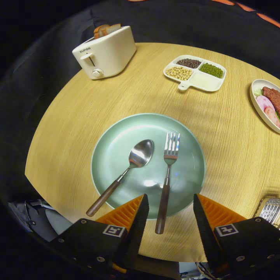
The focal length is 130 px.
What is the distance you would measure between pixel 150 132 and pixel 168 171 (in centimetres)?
9.4

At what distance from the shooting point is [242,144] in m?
0.207

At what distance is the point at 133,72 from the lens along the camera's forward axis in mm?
349

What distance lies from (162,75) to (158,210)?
37.8 cm

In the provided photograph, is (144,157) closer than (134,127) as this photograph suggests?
Yes

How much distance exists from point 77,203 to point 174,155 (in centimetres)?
27.3

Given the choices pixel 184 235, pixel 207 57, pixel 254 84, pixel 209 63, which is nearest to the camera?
pixel 184 235

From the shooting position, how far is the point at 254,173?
0.582 feet

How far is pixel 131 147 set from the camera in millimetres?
252

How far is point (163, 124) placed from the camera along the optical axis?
9.56 inches

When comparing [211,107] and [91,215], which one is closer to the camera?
[91,215]

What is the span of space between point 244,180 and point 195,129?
16.4 cm

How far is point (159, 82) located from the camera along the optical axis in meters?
0.312

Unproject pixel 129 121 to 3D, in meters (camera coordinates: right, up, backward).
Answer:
(-0.022, 0.041, -0.255)

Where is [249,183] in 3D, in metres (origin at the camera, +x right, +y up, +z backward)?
(0.218, -0.104, -0.174)

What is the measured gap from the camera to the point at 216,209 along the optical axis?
0.085 meters

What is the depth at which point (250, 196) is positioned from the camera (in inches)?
6.41
